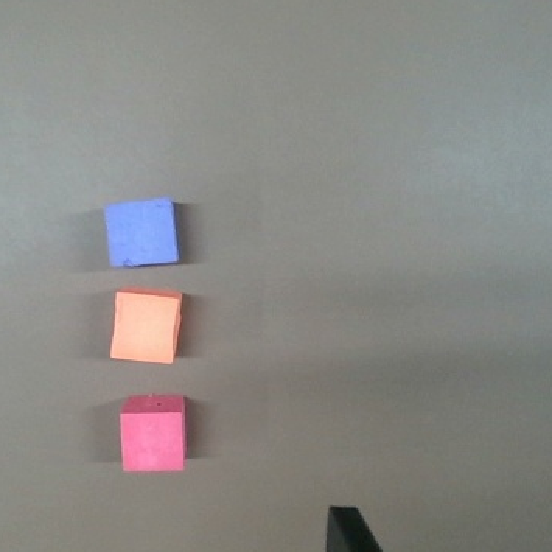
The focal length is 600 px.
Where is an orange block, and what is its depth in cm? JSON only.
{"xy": [146, 314], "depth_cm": 57.3}
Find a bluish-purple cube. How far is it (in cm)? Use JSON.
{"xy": [140, 224], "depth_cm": 55.6}
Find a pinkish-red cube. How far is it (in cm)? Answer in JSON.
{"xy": [154, 447], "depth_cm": 58.7}
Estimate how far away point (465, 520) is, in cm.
64.7
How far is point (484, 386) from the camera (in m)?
0.627
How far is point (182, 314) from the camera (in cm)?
62.7
